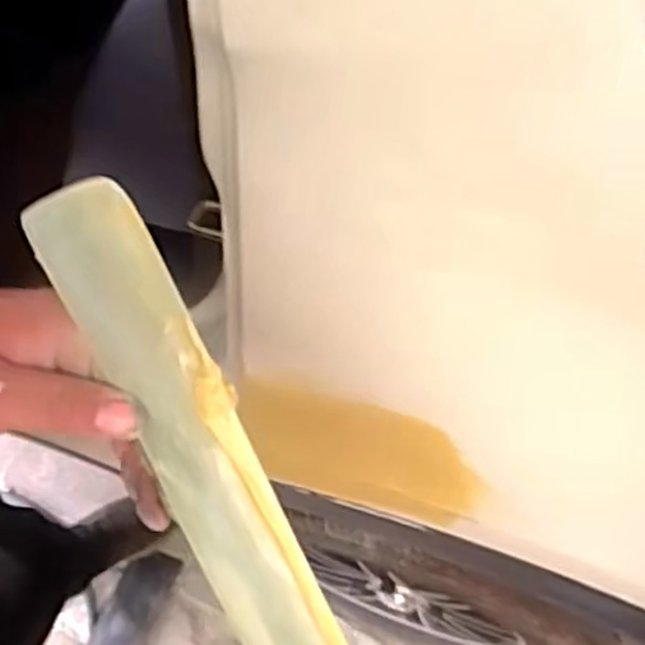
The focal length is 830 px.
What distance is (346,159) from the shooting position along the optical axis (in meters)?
0.480

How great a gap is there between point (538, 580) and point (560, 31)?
0.469m

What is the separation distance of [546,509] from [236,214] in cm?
32.4

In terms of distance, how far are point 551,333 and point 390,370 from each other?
11.3cm

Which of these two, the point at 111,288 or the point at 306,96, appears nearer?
the point at 111,288

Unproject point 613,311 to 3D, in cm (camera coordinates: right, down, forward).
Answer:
(17.4, -0.6, 49.9)

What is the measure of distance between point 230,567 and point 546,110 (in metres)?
0.277

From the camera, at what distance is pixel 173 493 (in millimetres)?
360

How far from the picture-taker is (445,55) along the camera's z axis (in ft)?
1.406

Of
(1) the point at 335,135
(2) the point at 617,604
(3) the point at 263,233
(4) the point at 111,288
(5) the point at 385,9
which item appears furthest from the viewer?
(2) the point at 617,604

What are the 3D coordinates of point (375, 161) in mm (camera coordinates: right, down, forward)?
(30, -91, 476)

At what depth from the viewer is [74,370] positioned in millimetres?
353

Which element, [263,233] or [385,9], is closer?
[385,9]

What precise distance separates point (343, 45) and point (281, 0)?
38mm

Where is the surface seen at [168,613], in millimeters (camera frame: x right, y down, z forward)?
(-261, 495, 1375)

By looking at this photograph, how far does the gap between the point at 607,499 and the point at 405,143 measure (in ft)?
1.024

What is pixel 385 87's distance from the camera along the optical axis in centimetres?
44.7

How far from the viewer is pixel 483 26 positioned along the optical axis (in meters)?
0.413

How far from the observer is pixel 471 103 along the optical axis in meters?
0.443

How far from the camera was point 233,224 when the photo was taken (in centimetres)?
53.8

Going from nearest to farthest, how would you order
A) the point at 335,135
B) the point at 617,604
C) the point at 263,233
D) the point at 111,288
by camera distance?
the point at 111,288
the point at 335,135
the point at 263,233
the point at 617,604

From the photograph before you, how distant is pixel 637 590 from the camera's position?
26.63 inches
